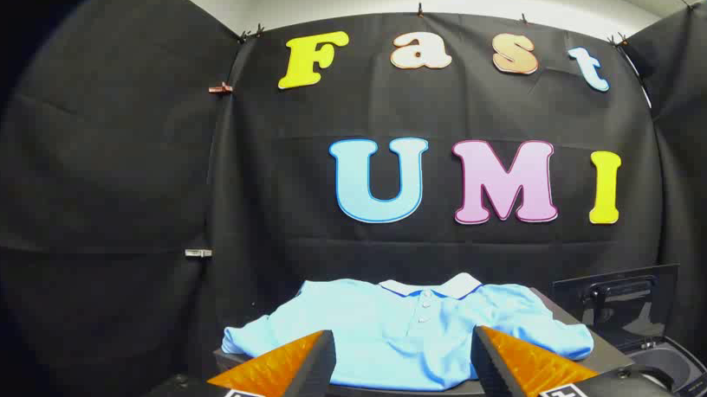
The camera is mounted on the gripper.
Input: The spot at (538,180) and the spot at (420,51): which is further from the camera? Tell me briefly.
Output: The spot at (420,51) is the more distant one.
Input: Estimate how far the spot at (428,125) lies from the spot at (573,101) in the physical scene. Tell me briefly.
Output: Best guess: 59.9 cm.
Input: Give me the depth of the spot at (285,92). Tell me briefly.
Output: Somewhere near 103.0 cm.
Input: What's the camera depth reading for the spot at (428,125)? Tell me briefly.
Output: About 90.5 cm from the camera.
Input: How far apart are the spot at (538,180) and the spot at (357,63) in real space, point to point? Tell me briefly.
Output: Around 82.2 cm.
